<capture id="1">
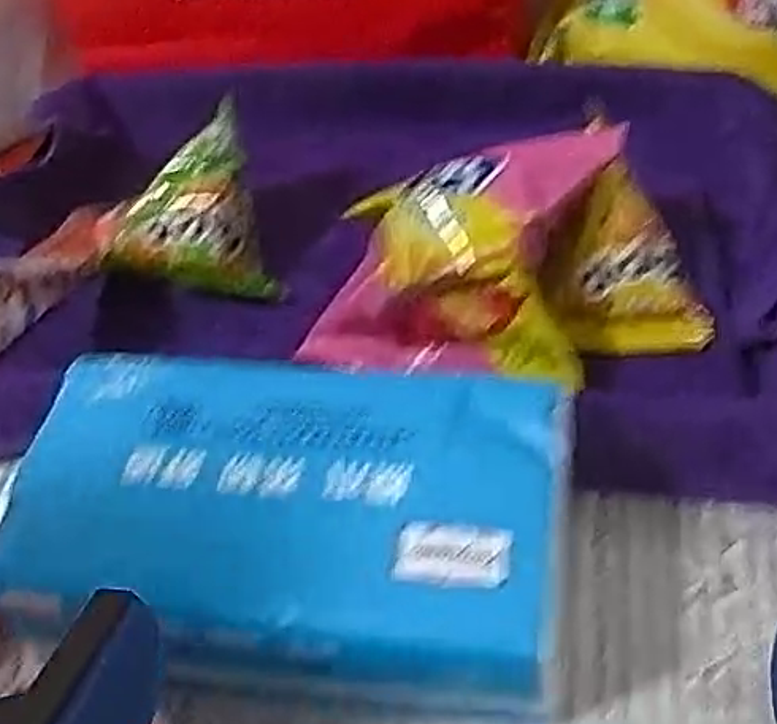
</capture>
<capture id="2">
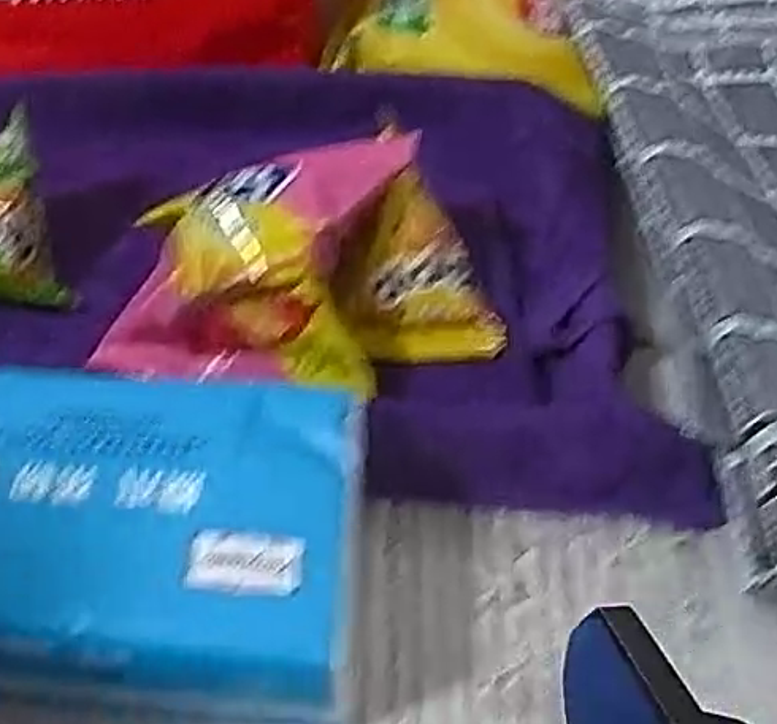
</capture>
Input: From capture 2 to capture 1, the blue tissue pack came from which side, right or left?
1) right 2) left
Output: 2
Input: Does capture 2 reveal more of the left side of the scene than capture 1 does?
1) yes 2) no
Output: 2
